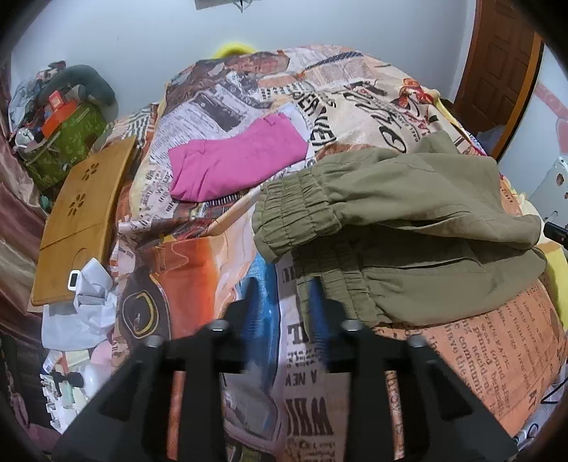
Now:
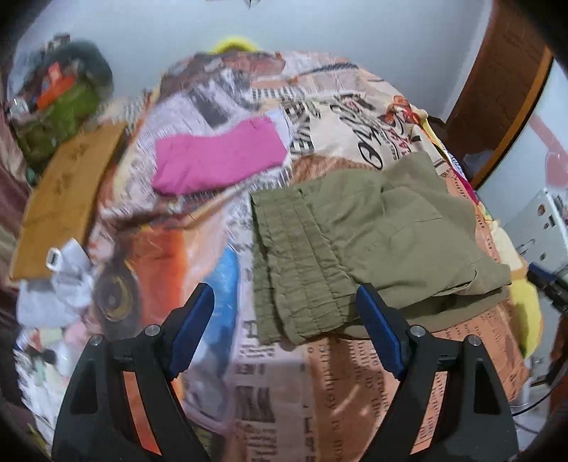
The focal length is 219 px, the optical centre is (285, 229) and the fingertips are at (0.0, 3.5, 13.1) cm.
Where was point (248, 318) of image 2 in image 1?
[292, 322]
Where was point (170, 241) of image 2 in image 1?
[195, 249]
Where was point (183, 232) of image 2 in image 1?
[209, 239]
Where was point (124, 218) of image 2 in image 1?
[143, 229]
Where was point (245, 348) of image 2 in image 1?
[293, 356]
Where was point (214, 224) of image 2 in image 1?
[242, 226]
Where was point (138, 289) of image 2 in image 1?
[165, 302]
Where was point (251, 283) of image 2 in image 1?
[291, 283]
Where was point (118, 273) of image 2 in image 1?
[142, 287]
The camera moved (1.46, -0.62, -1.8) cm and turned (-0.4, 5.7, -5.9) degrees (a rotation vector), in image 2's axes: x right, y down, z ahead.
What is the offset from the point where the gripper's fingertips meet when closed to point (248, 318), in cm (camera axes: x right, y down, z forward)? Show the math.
Same point in image 1: (292, 322)
Lens distortion: too large to triangulate
Estimated depth ~ 19.1 cm
Right of the camera ~ -3.4 cm
Down from the camera ~ 8.4 cm
From the fingertips = (right, down, depth) - fingertips = (-3.4, 8.4, 19.1) - (0.0, 3.5, 13.1) = (-3.4, 4.9, 6.0) cm
Between the fingers? no
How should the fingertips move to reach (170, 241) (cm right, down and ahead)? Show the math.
Same point in image 1: (195, 249)
Lens distortion: too large to triangulate
Estimated depth ~ 28.4 cm
Right of the camera ~ -16.6 cm
Down from the camera ~ 1.8 cm
From the fingertips = (right, down, depth) - fingertips = (-16.6, 1.8, 28.4) - (0.0, 3.5, 13.1) = (-16.6, -1.7, 15.3) cm
Between the fingers? no
